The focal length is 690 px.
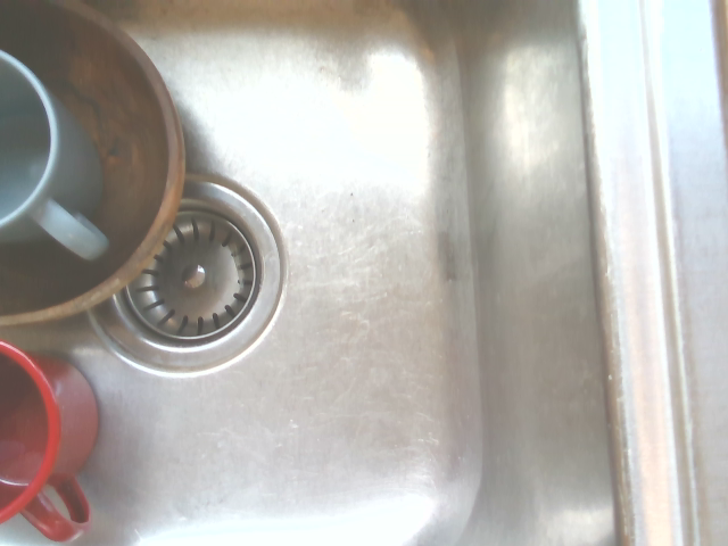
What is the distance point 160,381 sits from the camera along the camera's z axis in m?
0.42

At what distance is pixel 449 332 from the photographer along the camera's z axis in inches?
16.39

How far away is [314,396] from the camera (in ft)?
1.37

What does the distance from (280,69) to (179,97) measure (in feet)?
0.21

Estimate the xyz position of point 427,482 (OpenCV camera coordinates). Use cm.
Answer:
(3.7, 13.0, 41.4)

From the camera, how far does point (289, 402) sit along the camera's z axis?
1.368ft

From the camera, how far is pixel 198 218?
1.404 feet

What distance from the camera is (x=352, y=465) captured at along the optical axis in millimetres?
415

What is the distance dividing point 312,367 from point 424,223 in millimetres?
112

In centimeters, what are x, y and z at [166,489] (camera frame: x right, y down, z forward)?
(-11.8, 13.3, 41.4)

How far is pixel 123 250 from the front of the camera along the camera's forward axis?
405 mm

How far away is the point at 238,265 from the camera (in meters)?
0.43

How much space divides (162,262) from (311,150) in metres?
0.12

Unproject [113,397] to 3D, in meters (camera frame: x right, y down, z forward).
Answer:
(-0.151, 0.079, 0.417)

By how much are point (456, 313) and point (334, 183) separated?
109 millimetres

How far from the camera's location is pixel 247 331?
421 millimetres

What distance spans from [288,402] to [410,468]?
0.08 m

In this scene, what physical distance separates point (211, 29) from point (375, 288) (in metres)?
0.19
